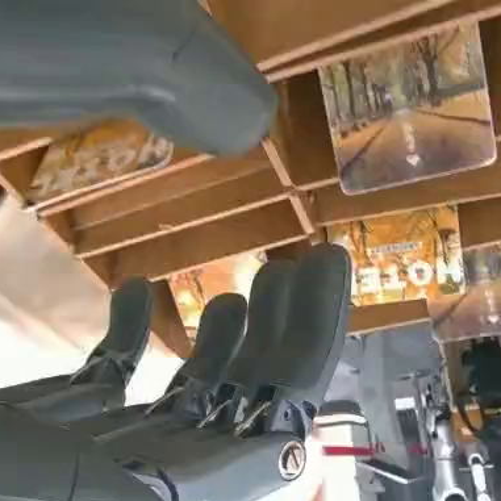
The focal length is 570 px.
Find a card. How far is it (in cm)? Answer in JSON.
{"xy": [408, 105], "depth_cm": 19.7}
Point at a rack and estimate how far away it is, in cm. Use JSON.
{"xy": [211, 209], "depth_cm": 23.1}
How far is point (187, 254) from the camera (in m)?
0.26
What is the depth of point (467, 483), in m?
1.97
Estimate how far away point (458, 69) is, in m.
0.19
